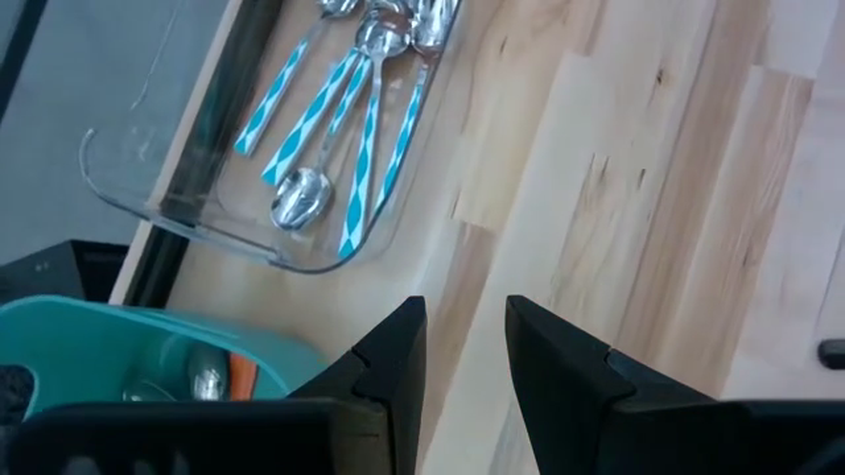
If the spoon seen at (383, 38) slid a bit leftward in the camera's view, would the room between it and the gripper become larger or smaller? larger
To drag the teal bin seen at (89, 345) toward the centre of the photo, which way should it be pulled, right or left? right
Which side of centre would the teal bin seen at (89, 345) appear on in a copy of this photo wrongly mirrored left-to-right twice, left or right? left
